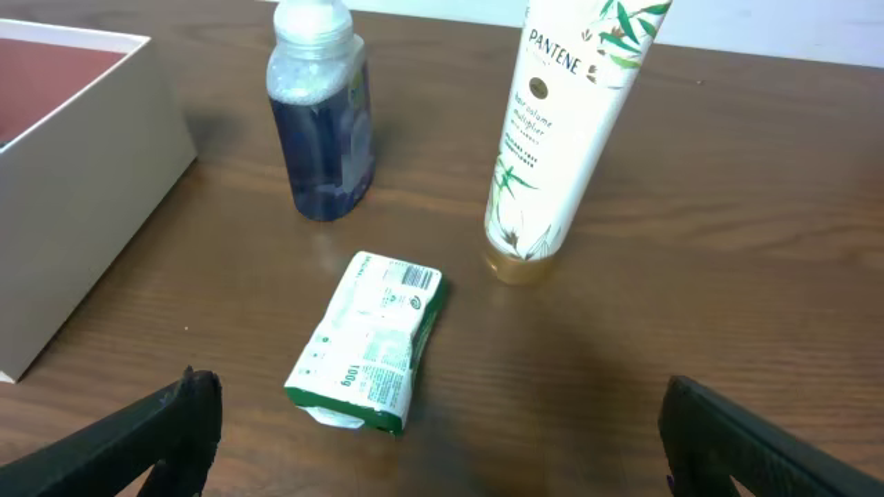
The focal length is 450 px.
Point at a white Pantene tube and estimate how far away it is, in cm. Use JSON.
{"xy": [587, 39], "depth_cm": 16.5}
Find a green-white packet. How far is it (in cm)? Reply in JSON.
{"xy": [351, 378], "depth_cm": 19.7}
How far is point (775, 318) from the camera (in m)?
0.271
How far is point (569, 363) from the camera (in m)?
0.243
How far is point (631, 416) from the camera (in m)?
0.225
